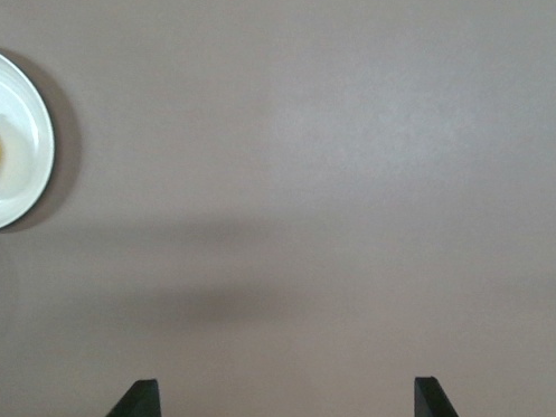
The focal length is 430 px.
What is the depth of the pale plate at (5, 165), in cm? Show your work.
True span ≈ 16.8 cm
Edges: (5, 58), (5, 225)
Span in the image = 225 - 58 = 167 px
Distance = focal length · true span / span in the image = 430 · 16.8 / 167 = 43.3 cm
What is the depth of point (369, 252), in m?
0.484
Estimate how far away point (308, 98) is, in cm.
46.3
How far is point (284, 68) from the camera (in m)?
0.458
